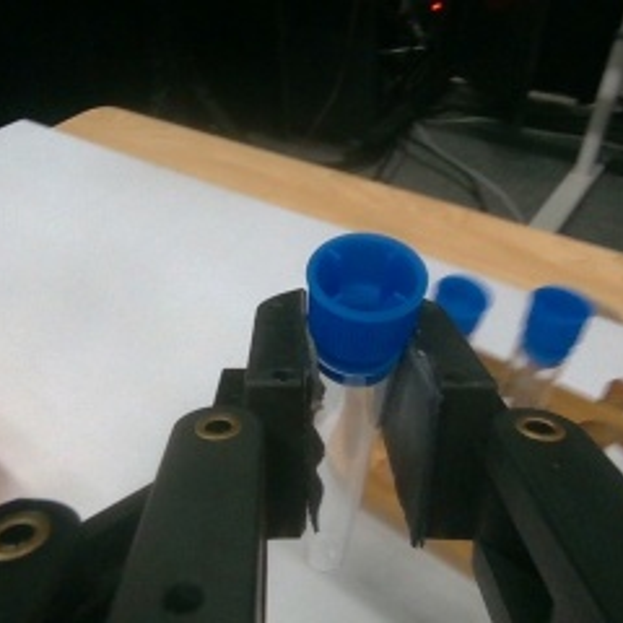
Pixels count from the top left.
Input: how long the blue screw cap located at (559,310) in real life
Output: 2.1 centimeters
